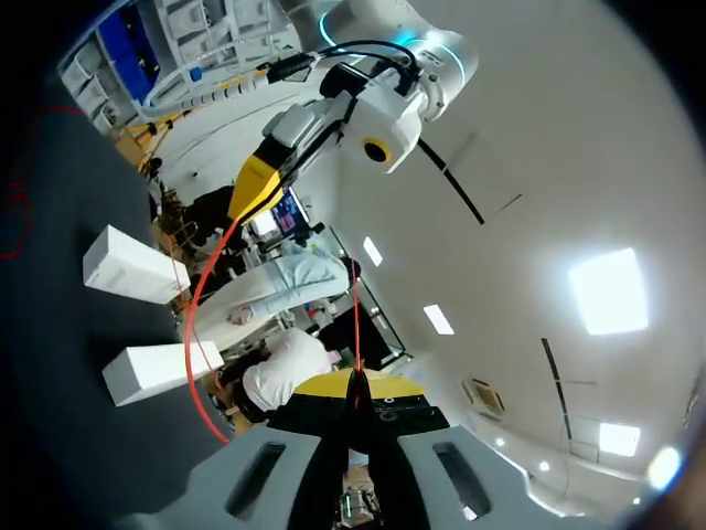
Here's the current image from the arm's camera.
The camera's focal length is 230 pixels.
Input: Measure the straight-line distance from pixel column 456, row 188 to pixel column 234, row 208. Measure in m. Digits only.
Output: 2.13
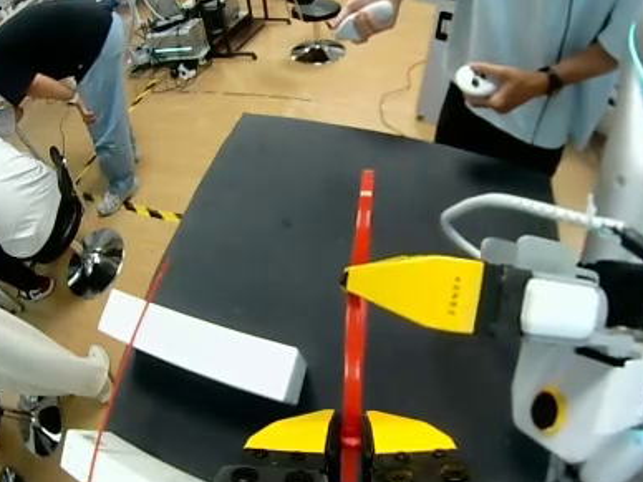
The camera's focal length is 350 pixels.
Input: Measure the straight-line distance from pixel column 178, row 42 to pixel column 390, row 396. Measure in m. Digits only.
Output: 2.57
